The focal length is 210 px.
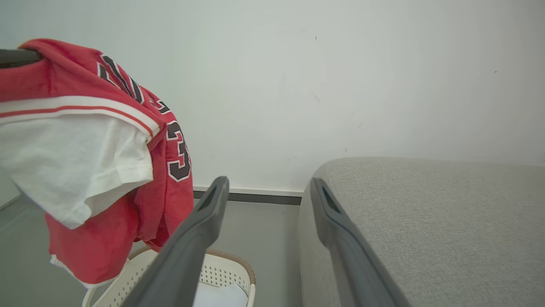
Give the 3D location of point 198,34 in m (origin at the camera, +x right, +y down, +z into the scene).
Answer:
(-0.207, -0.381, 0.578)

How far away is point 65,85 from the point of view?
0.555 ft

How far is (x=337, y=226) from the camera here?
0.08 meters

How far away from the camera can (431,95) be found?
0.61 meters

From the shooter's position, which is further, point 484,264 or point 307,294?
point 307,294

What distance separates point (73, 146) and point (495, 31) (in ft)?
3.03

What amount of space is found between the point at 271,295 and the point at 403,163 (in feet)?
1.46

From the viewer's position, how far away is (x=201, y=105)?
674 millimetres

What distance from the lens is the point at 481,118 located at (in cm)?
63.0

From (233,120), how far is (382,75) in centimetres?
47.2

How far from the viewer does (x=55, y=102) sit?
0.17 metres

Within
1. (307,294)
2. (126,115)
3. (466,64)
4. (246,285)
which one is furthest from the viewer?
(466,64)

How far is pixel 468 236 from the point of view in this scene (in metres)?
0.24

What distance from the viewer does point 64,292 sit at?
0.51 meters

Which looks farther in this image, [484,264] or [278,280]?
[278,280]

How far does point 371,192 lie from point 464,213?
12.5cm

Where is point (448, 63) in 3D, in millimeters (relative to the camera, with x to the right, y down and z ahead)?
(502, -303, 566)

